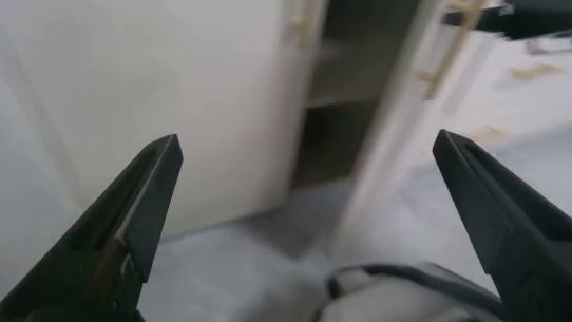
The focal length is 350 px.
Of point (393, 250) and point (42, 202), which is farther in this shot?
point (393, 250)

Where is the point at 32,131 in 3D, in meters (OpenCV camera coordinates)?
(-0.350, -0.041, 0.467)

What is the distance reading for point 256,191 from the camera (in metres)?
0.789

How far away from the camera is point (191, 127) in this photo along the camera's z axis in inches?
22.59

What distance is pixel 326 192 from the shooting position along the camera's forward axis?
3.339 ft

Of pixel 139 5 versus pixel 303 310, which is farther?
pixel 303 310

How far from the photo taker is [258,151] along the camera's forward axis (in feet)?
2.247

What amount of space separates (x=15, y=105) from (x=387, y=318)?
2.079 feet

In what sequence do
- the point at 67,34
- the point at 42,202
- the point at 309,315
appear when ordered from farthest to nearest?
the point at 309,315, the point at 42,202, the point at 67,34

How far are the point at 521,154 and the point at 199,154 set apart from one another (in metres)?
1.113

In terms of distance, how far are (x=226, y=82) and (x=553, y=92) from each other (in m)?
0.995

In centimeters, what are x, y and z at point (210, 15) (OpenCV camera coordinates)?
(-9.7, -18.7, 43.9)

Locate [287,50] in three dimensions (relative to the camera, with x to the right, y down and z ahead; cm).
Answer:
(0.2, -17.2, 53.2)

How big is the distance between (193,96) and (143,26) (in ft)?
0.450

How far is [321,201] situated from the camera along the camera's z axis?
3.250 feet

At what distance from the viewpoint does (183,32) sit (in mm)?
442

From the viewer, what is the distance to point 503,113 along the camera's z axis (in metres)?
0.983

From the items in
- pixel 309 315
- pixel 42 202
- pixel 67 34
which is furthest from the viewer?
pixel 309 315

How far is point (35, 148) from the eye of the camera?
488mm

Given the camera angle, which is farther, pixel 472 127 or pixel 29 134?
pixel 472 127

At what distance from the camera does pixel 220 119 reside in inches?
23.10

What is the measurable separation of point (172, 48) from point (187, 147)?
0.655ft

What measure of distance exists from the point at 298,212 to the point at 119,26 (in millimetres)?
670
